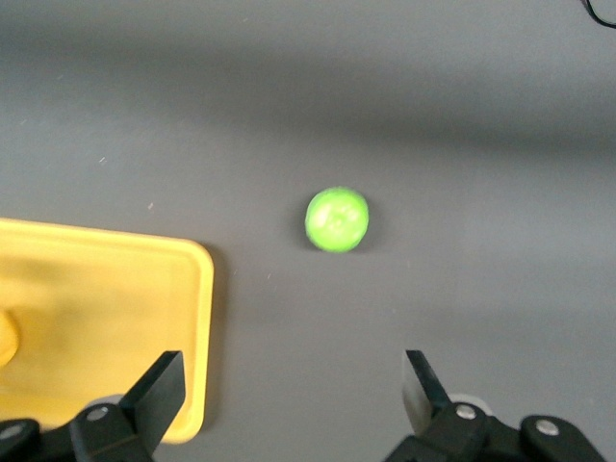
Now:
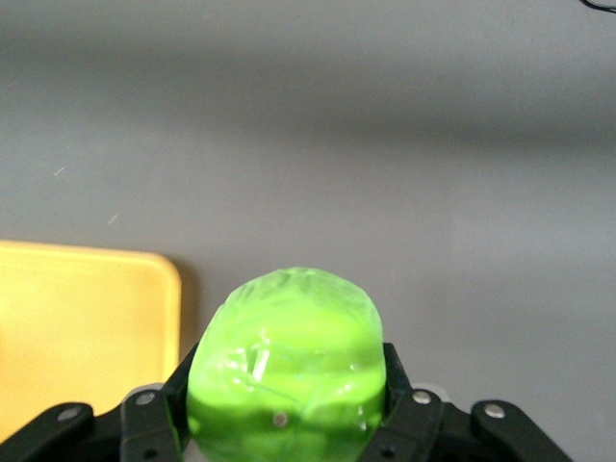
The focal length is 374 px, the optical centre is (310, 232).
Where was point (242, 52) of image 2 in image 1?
[277, 54]
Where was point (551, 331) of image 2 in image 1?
[551, 321]
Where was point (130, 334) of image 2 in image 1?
[164, 313]
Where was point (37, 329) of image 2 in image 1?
[77, 306]
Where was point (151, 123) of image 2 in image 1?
[190, 118]
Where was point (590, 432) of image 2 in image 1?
[581, 413]
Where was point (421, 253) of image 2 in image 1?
[435, 246]
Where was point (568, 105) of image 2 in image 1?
[576, 114]
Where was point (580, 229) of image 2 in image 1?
[582, 228]
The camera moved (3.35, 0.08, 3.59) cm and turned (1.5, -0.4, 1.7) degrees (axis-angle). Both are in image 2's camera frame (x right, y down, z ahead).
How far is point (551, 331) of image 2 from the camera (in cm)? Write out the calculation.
Same point in image 1: (551, 321)
Lens distortion: small
With the camera's turn undone = (551, 321) rotated by (-1.5, 0.4, -1.7) degrees = (559, 325)
Disparity in x = 559 - 551 = 8 px, too small to triangulate
Depth ≈ 43.5 cm
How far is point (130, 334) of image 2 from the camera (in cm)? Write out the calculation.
Same point in image 1: (164, 313)
Lens distortion: small
With the camera's turn undone = (164, 313) rotated by (-1.5, 0.4, -1.7) degrees = (169, 327)
Disparity in x = 169 - 130 = 39 px
Pixels from centre = 169 - 310 = -141 px
Depth = (focal length × move right - pixels from centre × move ahead) / disparity = (374 × 3.35 - (-141) × 3.59) / 39 = (1252.9 - (-506.19)) / 39 = 1759.09 / 39 = 45.1 cm
